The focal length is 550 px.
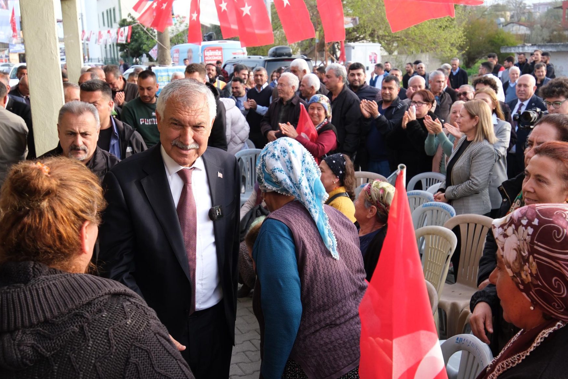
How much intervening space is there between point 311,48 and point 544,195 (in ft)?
94.7

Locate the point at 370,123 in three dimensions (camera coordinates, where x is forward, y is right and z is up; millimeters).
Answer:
(7062, 1091, 836)

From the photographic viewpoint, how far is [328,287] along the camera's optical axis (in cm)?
228

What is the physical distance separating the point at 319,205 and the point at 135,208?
2.65ft

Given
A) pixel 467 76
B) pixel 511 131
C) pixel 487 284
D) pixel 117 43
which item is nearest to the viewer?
pixel 487 284

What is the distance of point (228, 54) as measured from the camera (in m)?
22.1

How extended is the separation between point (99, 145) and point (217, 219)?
2244 millimetres

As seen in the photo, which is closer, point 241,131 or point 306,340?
point 306,340

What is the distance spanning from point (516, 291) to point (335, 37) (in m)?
3.04

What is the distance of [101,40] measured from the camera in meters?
28.2

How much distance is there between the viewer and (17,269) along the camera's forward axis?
133 centimetres

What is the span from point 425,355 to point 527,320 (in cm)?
31

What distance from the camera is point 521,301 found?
1.55 metres

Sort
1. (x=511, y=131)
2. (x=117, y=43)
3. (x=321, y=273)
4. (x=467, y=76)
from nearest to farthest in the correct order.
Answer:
1. (x=321, y=273)
2. (x=511, y=131)
3. (x=467, y=76)
4. (x=117, y=43)

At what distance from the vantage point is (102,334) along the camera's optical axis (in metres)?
1.30

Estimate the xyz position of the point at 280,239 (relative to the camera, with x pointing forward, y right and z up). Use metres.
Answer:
(2.22, -0.01, -0.20)

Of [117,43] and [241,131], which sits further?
[117,43]

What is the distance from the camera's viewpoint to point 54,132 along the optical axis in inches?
199

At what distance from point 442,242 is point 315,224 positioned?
68.2 inches

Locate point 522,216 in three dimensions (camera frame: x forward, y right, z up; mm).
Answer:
(1491, 639, -72)

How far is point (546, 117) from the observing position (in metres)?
3.54

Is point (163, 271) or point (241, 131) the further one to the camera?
point (241, 131)

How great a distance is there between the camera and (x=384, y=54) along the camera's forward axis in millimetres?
29916
